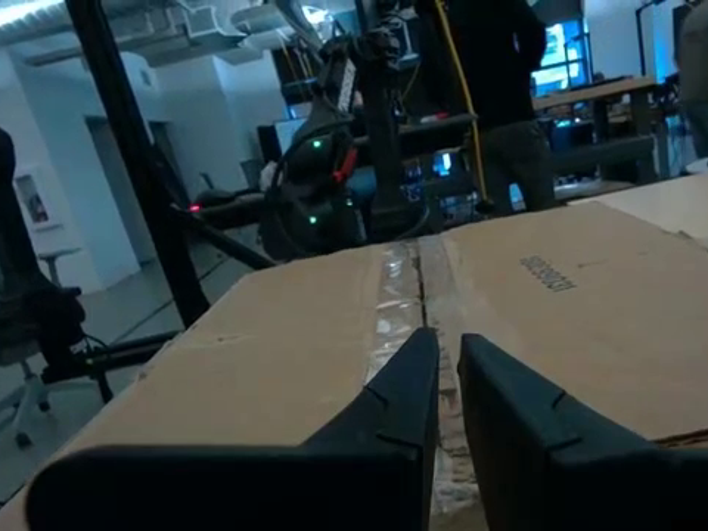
Depth of pixel (182, 132) minus depth of pixel (101, 24)?
[A] 221.6 cm
[B] 482.9 cm
Answer:
[B] 482.9 cm
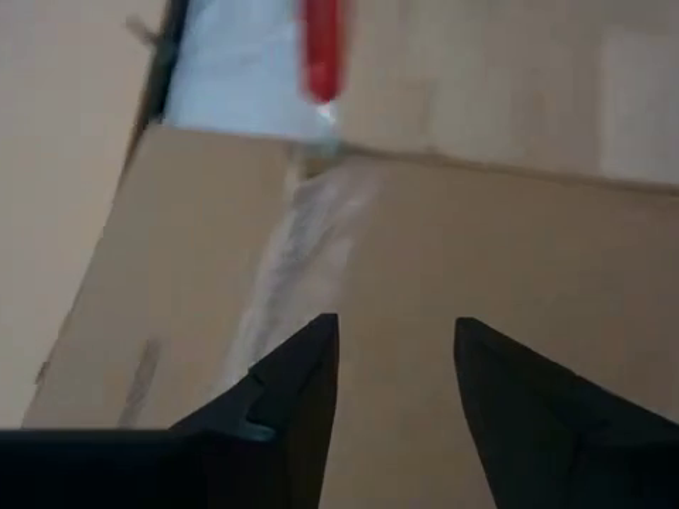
Depth of pixel (62, 115) minus depth of pixel (652, 113)?
[A] 36.2 cm
[B] 66.5 cm
Answer:
[A] 36.2 cm
